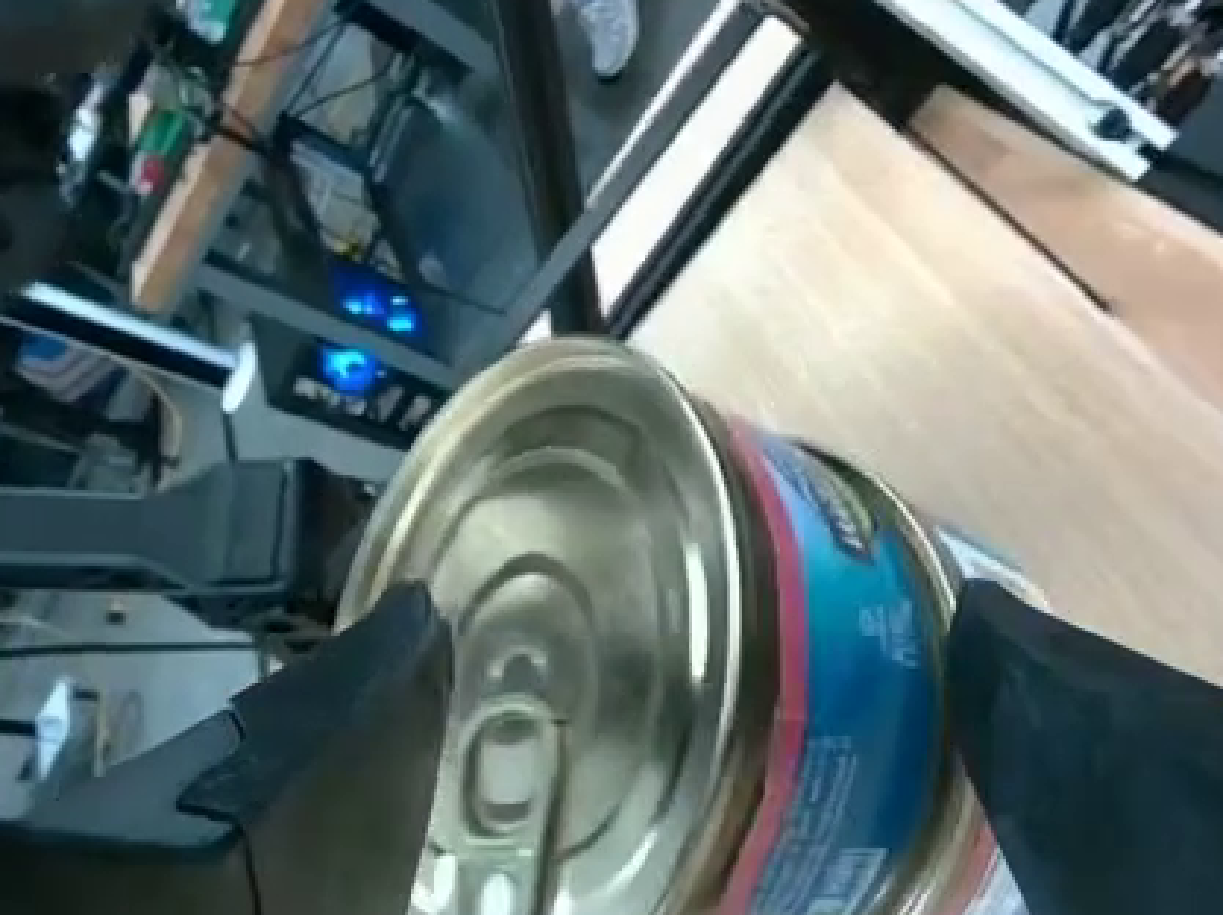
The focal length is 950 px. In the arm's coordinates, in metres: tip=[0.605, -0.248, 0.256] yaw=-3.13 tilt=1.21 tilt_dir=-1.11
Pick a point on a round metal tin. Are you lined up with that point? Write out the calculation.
Round metal tin: pixel (555, 508)
Spot straight below the gripper: (694, 635)
Error right in the picture ≈ -0.007 m
Error up in the picture ≈ 0.014 m
Picture right, in the arm's axes = (cos(yaw), sin(yaw)) = (cos(-3.13), sin(-3.13)) = (-1.000, -0.012)
Picture up, in the arm's axes = (-sin(yaw), cos(yaw)) = (0.012, -1.000)
Move = error right · picture right + error up · picture up = -0.007 · (-1.000, -0.012) + 0.014 · (0.012, -1.000) = (0.007, -0.014) m
Goal = tip + move = (0.605, -0.248) + (0.007, -0.014) = (0.612, -0.262) m
Length of the move = √(0.007² + (-0.014)²) = 0.016 m
Lined up (within 0.02 m)? 0.016 < 0.02, so yes
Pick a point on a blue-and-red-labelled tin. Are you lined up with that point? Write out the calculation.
Blue-and-red-labelled tin: pixel (705, 822)
Spot straight below the gripper: (694, 635)
Error right in the picture ≈ 0.005 m
Error up in the picture ≈ -0.023 m
Picture right, in the arm's axes = (cos(yaw), sin(yaw)) = (cos(-3.13), sin(-3.13)) = (-1.000, -0.012)
Picture up, in the arm's axes = (-sin(yaw), cos(yaw)) = (0.012, -1.000)
Move = error right · picture right + error up · picture up = 0.005 · (-1.000, -0.012) + (-0.023) · (0.012, -1.000) = (-0.005, 0.023) m
Goal = tip + move = (0.605, -0.248) + (-0.005, 0.023) = (0.600, -0.225) m
Length of the move = √((-0.005)² + 0.023²) = 0.024 m
Lined up (within 0.02 m)? 0.024 ≥ 0.02, so no
